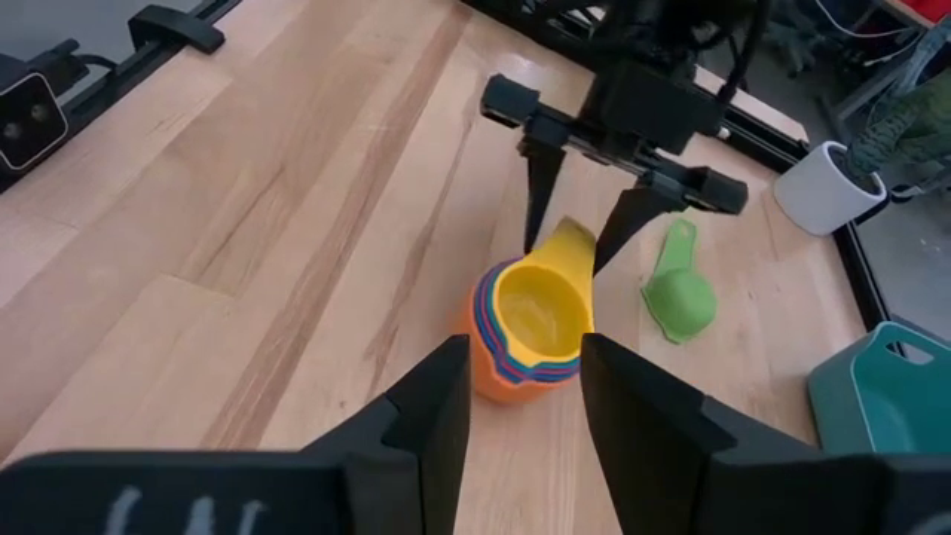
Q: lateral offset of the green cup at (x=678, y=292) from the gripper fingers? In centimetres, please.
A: right 15
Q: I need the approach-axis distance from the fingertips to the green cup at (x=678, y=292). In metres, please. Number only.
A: 0.27
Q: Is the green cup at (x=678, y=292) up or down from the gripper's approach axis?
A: down
